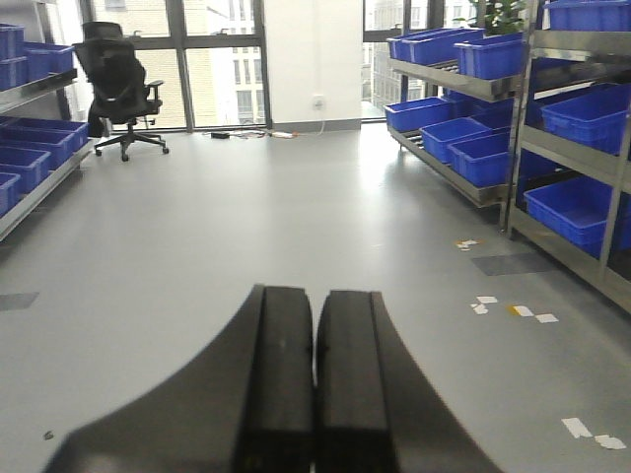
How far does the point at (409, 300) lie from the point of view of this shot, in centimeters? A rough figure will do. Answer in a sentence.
Along the camera's viewing axis, the point at (409, 300) is 191 cm out.
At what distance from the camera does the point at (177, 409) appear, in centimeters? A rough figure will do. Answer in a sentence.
The point at (177, 409) has a depth from the camera of 7 cm.
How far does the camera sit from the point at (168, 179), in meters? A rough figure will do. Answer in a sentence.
The point at (168, 179) has a depth from the camera of 3.53 m.
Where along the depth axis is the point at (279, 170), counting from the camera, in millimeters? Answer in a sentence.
Relative to the camera, the point at (279, 170) sits at a depth of 3665 mm.
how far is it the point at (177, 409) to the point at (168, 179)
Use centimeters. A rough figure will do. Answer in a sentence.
Measured point to point, the point at (177, 409) and the point at (168, 179) are 360 cm apart.
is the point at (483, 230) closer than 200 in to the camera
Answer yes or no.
Yes
